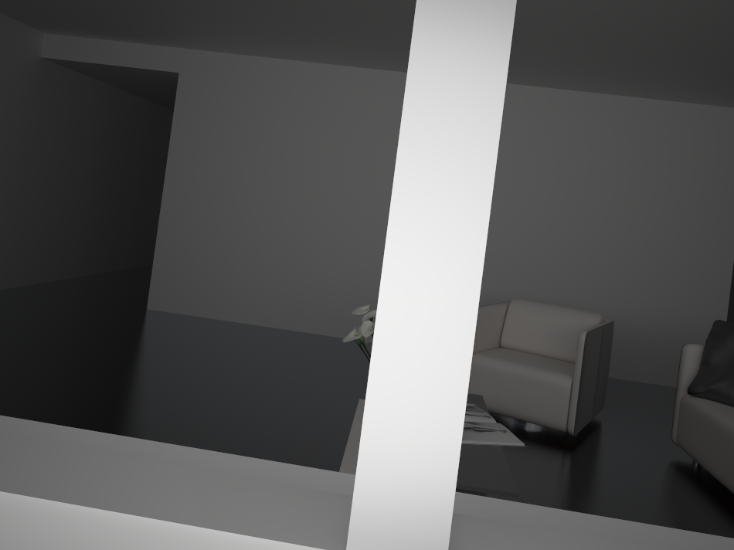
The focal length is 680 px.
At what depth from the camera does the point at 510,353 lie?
181 inches

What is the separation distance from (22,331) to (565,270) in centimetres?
444

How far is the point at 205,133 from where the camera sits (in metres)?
6.34

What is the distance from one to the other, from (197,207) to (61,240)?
79.6 inches

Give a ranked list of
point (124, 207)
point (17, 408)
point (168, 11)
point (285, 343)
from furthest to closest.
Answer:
1. point (124, 207)
2. point (285, 343)
3. point (168, 11)
4. point (17, 408)

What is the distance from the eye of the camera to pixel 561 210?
6060 mm

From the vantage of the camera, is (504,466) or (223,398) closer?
(504,466)

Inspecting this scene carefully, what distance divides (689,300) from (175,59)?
5192mm

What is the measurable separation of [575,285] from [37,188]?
5304 millimetres

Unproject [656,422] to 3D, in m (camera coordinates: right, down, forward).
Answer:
(2.00, 1.01, 4.83)

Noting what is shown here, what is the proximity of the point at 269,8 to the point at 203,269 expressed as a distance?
2733mm

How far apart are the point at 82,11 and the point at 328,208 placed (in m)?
2.65

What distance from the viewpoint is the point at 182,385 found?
14.0ft

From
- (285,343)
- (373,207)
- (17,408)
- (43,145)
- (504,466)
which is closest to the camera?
(504,466)

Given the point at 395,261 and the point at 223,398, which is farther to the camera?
the point at 223,398

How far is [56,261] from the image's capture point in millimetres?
7424

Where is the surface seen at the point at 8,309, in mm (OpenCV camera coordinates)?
(-2972, 278, 5735)

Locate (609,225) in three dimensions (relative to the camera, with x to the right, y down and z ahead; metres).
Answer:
(2.16, -0.44, 6.03)

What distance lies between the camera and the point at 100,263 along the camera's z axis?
27.6 ft

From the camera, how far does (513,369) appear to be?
4218 mm

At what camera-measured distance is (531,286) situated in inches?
242

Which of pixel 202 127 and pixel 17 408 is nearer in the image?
pixel 17 408

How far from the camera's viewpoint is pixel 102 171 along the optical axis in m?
8.04
